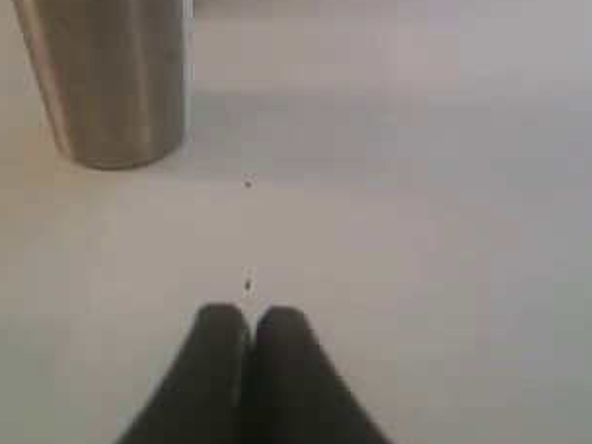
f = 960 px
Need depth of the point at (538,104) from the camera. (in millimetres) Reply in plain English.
The depth of the point at (538,104) is 439mm.
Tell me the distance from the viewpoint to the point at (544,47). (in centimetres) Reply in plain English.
The distance between the lens and the point at (544,47) is 47.9cm.
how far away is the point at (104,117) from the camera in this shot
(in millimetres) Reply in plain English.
Measured from the camera, the point at (104,117) is 381mm away.
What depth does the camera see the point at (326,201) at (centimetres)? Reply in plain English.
In this image, the depth of the point at (326,201) is roughly 38.6cm.
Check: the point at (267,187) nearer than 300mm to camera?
No.
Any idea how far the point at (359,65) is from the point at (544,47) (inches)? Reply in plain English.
The distance of the point at (359,65) from the point at (544,47) is about 3.6in.
